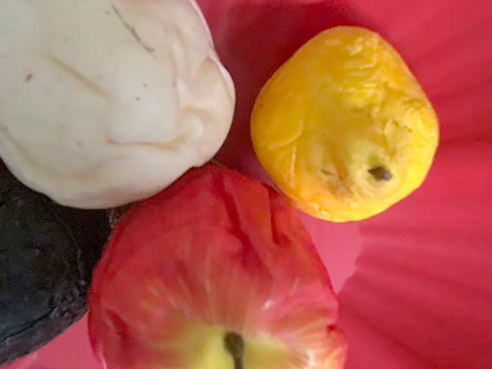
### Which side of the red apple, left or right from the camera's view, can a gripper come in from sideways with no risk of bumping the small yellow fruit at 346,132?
left

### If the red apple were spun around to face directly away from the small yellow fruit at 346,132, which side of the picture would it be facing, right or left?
left

